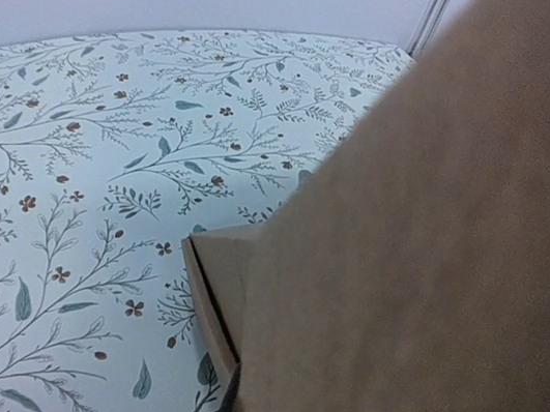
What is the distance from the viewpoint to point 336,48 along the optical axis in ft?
1.982

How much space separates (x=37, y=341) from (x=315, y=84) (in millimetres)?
456

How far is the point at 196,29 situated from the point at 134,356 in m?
0.500

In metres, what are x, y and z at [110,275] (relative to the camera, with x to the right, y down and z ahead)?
(-0.120, 0.052, 0.237)

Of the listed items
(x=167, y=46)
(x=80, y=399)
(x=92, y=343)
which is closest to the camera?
(x=80, y=399)

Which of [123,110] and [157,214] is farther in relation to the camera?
[123,110]

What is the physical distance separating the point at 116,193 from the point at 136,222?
3.6 centimetres

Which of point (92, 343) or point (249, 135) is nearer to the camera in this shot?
point (92, 343)

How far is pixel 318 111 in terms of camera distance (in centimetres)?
44.3

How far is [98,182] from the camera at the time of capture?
0.285 meters

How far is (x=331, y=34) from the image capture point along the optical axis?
64.1 cm

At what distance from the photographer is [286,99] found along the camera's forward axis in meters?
0.439

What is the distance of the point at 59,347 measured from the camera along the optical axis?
0.634 feet

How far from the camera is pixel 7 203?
9.60 inches

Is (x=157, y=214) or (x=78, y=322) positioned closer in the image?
(x=78, y=322)

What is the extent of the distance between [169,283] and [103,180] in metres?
0.117

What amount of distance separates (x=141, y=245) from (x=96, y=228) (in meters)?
0.041

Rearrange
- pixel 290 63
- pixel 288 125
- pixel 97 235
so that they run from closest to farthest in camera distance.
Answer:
pixel 97 235
pixel 288 125
pixel 290 63

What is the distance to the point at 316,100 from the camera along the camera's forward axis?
0.458 metres

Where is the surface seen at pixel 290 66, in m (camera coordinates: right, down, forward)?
(0.025, -0.210, 0.505)

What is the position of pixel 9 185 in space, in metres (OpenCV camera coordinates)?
(-0.238, -0.016, 0.255)

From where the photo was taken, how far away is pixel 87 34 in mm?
442

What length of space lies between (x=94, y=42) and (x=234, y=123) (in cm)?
26.6
